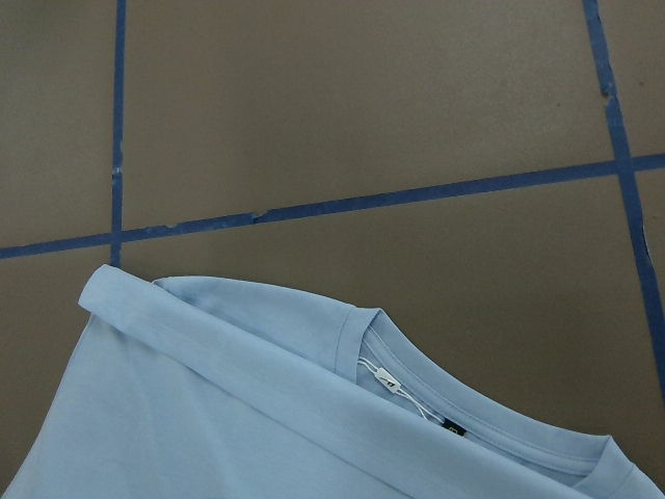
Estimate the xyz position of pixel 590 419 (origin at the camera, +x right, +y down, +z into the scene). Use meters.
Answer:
(0.159, 0.106, 0.297)

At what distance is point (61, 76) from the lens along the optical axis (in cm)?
45.9

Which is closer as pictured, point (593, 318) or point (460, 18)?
point (593, 318)

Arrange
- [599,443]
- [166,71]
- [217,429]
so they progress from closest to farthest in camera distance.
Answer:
1. [599,443]
2. [217,429]
3. [166,71]

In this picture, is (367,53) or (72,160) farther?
(72,160)

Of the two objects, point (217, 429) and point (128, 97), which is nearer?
point (217, 429)

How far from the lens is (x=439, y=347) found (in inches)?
12.85

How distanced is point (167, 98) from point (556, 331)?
1.190 feet

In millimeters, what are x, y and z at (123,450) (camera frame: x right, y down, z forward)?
(-159, 153, 363)

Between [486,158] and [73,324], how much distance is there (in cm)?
35.5

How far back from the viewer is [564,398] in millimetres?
302

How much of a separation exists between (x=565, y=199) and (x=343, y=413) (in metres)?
0.210

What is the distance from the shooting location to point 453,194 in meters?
0.345

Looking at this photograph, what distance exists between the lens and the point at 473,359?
12.59 inches

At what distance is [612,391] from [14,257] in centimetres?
48.4

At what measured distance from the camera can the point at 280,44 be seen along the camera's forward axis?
1.337 ft

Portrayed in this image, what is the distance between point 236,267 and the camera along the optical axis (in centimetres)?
37.4

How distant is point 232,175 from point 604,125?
0.909ft

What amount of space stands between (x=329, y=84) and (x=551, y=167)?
0.591ft

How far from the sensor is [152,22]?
44.6cm

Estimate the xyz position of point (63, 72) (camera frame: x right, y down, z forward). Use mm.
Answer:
(-259, -169, 460)

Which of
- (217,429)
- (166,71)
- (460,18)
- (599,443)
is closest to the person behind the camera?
(599,443)

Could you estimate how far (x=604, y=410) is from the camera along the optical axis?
0.971 feet
